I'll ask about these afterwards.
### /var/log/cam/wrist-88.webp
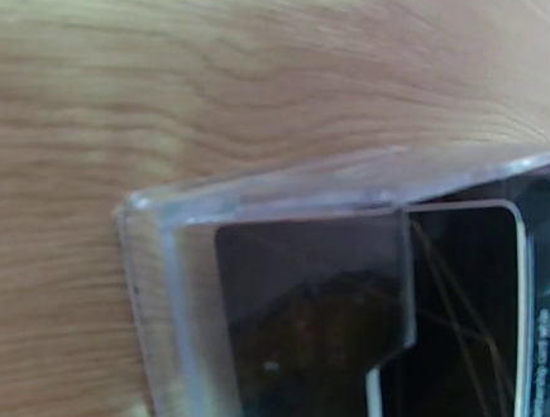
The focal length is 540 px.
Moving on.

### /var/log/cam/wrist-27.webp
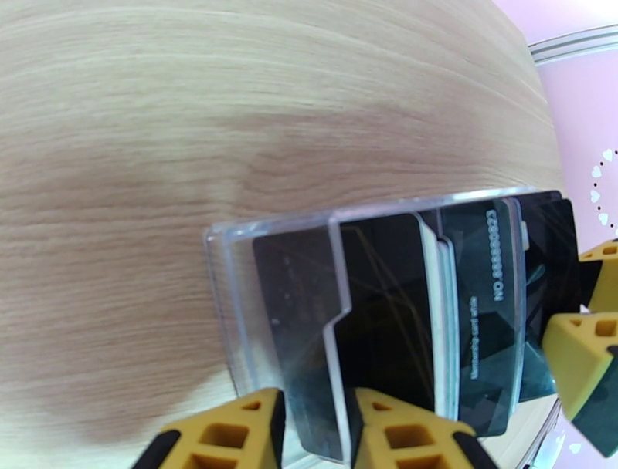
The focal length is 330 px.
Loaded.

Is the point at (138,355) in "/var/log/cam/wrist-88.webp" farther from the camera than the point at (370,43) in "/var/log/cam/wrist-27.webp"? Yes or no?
No.
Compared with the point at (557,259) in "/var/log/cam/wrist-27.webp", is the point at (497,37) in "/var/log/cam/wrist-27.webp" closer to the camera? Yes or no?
No.
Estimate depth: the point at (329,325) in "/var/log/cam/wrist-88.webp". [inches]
3.3 inches.
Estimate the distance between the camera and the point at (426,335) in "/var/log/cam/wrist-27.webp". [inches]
3.0 inches.
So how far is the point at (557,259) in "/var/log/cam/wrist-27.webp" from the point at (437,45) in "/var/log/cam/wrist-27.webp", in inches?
6.9 inches.
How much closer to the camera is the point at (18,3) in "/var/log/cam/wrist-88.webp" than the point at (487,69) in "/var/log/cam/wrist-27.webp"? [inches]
6.4 inches.
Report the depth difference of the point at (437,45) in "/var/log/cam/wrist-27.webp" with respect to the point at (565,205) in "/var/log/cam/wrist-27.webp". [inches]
3.8 inches.
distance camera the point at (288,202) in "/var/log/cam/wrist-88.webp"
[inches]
3.7 inches.
